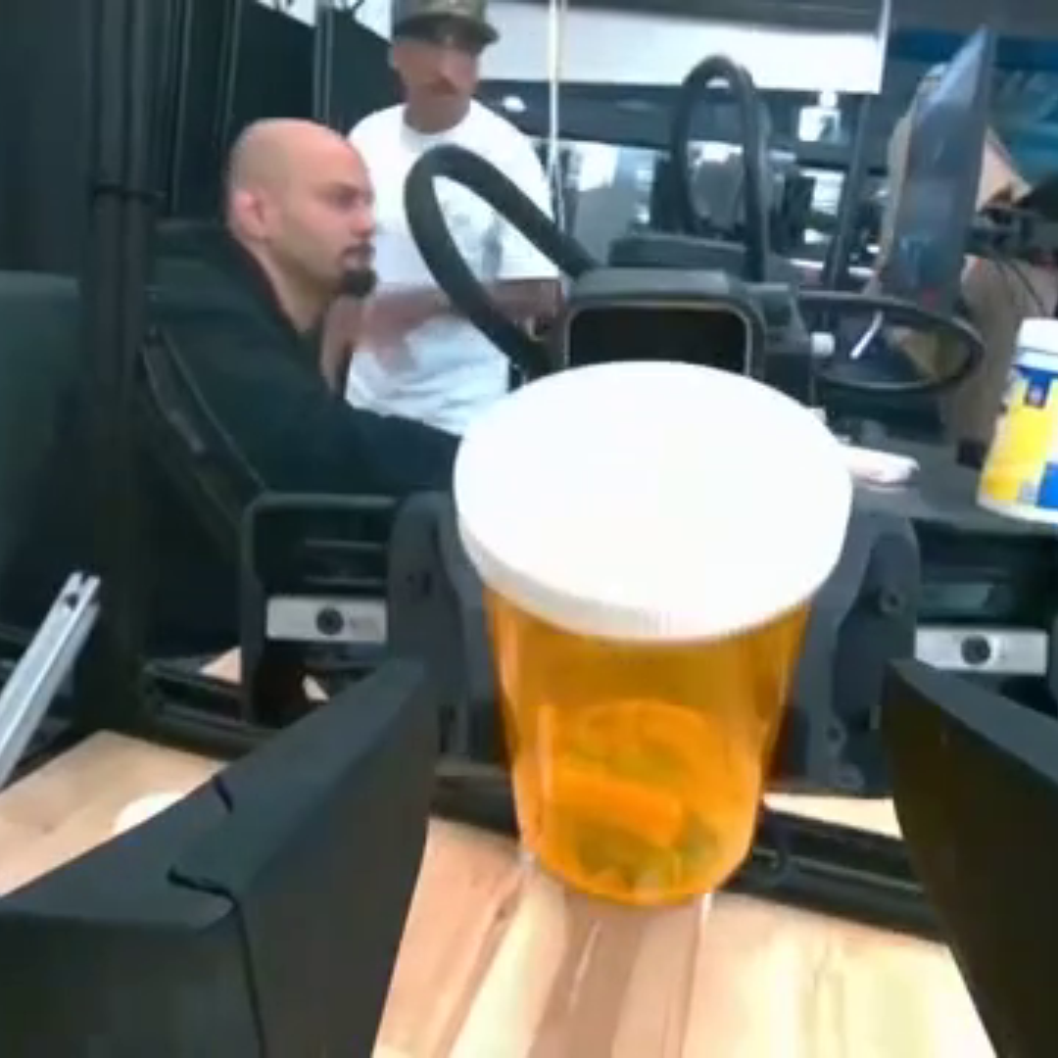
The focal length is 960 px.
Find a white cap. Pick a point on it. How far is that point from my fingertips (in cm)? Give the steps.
Where the fingertips would meet: at (674, 691), depth: about 10.9 cm
White cap: at (653, 480), depth: about 11.2 cm
Forward = object depth - fingertip depth = 11.2 - 10.9 = 0.3 cm
Right of the fingertips: about -0.2 cm
Down from the fingertips: about -2.4 cm
Straight-line distance = sqrt(forward^2 + right^2 + down^2) = sqrt(0.3^2 + (-0.2)^2 + (-2.4)^2) = 2.4 cm
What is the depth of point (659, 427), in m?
0.118
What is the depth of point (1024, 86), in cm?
301.5
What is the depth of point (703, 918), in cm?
53.1
